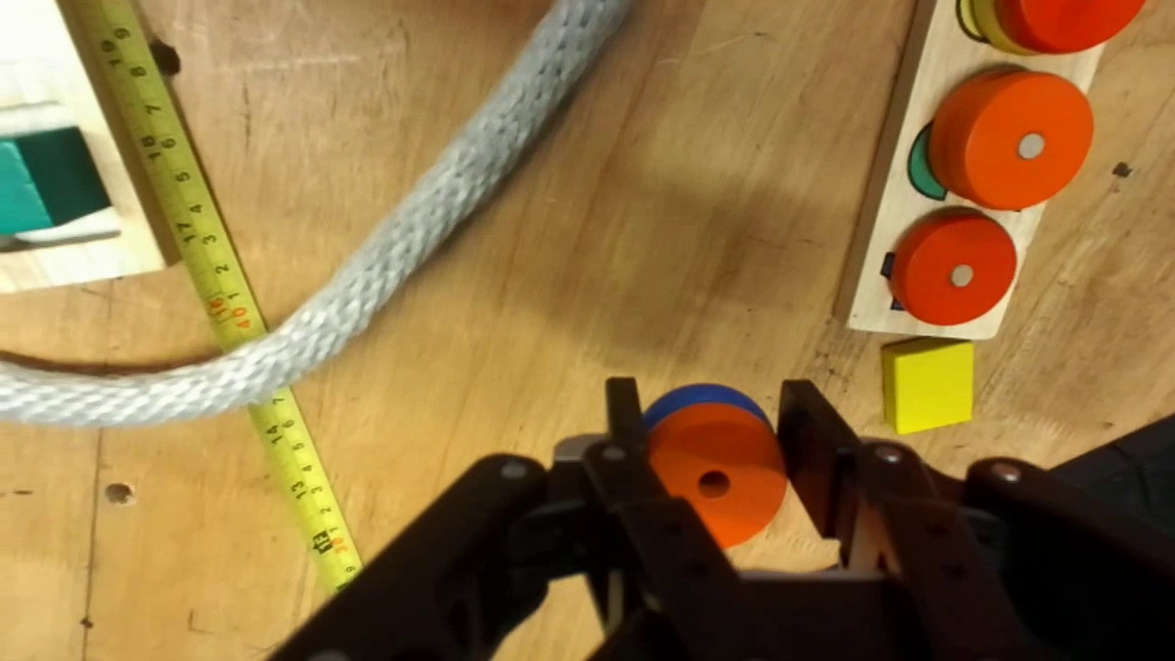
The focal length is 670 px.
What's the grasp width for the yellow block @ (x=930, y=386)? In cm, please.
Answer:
3.1
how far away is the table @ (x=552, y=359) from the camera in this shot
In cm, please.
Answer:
24.2
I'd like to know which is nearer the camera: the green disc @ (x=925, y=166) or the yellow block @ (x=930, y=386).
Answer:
green disc
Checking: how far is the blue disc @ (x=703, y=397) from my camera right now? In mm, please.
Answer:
169
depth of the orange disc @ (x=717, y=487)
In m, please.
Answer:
0.165
